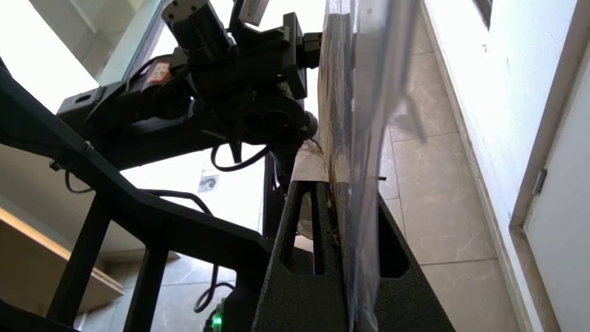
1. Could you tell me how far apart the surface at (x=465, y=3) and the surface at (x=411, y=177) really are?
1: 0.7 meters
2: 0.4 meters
1
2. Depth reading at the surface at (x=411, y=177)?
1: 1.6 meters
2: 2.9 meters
1
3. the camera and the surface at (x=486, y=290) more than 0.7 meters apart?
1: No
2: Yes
2
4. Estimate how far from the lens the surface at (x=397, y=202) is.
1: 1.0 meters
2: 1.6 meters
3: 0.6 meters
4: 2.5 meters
2
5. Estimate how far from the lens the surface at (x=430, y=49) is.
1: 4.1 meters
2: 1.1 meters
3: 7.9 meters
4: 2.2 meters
4
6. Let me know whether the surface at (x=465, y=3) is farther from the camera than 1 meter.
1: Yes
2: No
1
